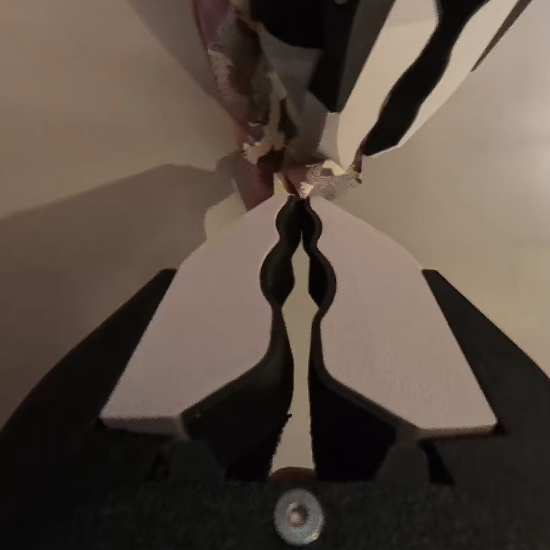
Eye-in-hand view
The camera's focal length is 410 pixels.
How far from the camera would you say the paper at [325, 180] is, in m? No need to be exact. I'd say 0.17 m.
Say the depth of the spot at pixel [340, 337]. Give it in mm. Approximately 78 mm.
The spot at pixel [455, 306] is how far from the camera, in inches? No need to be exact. I'd estimate 3 in.
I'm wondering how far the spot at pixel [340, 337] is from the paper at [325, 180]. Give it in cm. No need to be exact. About 11 cm.
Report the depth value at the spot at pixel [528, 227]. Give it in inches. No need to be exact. 12 in or so.
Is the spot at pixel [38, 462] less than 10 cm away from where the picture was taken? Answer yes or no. Yes
